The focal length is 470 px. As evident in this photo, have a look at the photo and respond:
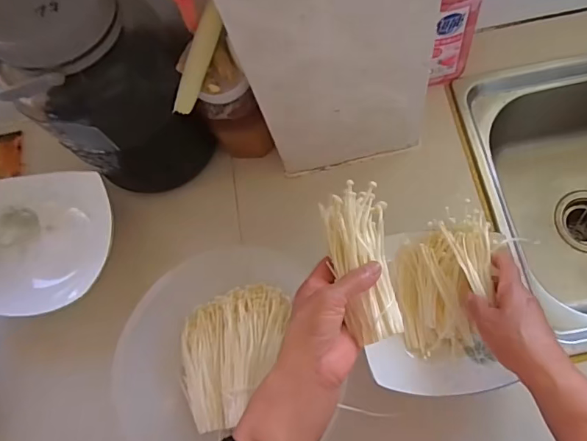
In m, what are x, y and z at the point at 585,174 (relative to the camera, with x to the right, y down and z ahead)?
(0.509, -0.080, 0.756)

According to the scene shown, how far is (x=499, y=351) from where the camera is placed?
1.326ft

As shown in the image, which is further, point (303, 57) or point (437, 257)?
point (437, 257)

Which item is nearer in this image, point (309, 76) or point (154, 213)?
point (309, 76)

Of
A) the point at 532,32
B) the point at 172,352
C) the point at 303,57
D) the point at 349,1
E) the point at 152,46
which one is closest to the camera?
the point at 349,1

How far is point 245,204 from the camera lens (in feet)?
2.130

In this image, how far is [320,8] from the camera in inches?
15.01

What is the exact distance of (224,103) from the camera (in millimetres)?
544

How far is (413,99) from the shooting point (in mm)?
525

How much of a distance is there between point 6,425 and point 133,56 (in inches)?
20.93

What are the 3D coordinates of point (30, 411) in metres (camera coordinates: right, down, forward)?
(-0.355, 0.259, 0.703)

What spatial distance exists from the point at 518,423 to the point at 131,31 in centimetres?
57.4

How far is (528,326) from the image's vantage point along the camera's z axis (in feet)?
1.293

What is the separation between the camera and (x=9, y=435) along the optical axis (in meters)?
0.696

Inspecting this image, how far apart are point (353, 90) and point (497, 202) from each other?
0.248 m

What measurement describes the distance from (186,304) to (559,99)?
66.0cm

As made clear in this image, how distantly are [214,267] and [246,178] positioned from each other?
5.21 inches

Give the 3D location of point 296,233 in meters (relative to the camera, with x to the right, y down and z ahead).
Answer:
(0.007, 0.017, 0.633)

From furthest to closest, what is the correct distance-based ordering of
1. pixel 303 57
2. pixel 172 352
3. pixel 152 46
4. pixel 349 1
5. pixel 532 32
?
pixel 532 32 > pixel 172 352 > pixel 152 46 > pixel 303 57 > pixel 349 1

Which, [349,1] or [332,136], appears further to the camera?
[332,136]

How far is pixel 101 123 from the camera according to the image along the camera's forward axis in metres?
0.523

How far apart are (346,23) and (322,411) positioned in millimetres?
326

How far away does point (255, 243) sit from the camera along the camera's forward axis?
631mm
